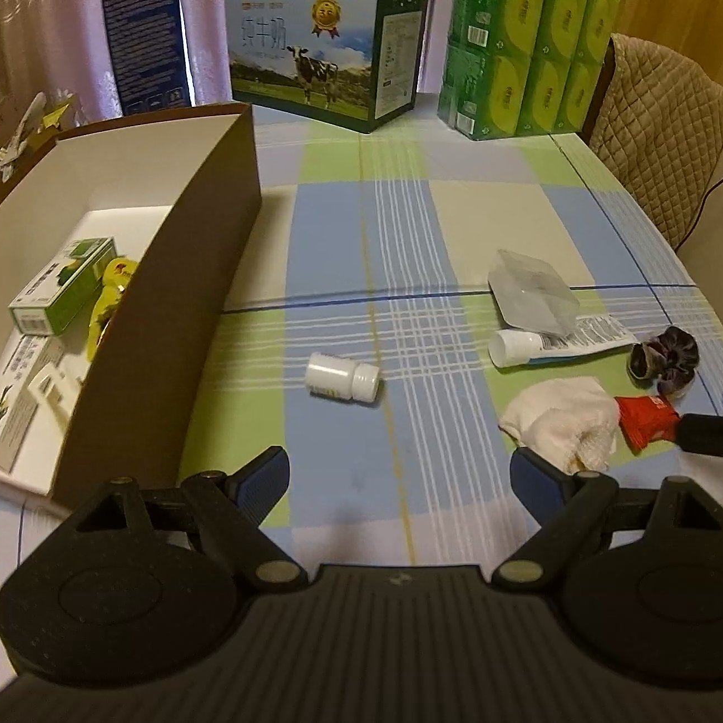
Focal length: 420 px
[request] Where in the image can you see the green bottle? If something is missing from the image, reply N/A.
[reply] N/A
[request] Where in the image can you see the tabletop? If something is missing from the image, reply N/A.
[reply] (343, 222)
